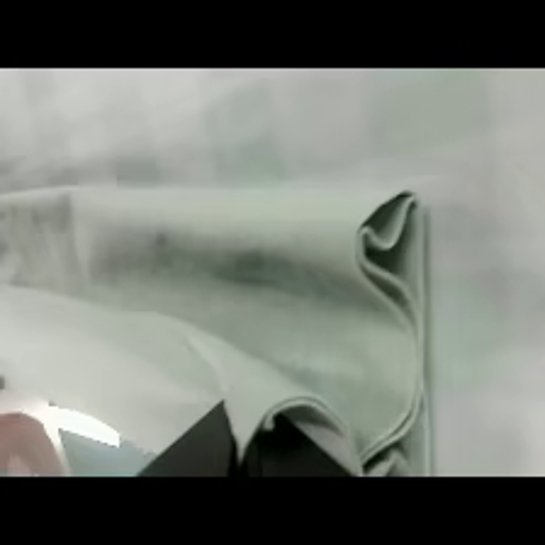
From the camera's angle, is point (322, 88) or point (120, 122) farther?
point (120, 122)

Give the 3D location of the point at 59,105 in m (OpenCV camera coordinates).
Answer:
(-0.109, -0.122, 0.345)

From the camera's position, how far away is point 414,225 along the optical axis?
200 mm

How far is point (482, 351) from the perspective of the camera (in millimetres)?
198

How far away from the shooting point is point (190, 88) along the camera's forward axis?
10.47 inches

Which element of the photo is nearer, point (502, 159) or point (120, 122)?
point (502, 159)

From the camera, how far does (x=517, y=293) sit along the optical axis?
0.18m

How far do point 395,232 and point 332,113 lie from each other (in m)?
0.06

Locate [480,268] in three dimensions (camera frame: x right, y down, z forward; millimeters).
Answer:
(83, -12, 191)

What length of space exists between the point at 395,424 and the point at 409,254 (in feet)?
0.22

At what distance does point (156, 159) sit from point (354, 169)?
0.12m

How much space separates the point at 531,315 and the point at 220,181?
0.484 feet

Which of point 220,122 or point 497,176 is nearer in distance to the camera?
point 497,176

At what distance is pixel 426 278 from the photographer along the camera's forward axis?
20.6 cm

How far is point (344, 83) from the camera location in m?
0.21

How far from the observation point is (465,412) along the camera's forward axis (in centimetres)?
20.9

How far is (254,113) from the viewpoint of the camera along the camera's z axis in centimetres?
24.2

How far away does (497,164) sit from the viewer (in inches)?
7.00

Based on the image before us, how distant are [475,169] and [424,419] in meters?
0.10

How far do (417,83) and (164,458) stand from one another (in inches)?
5.78

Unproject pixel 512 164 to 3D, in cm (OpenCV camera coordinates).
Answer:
(8.6, -4.3, 17.5)
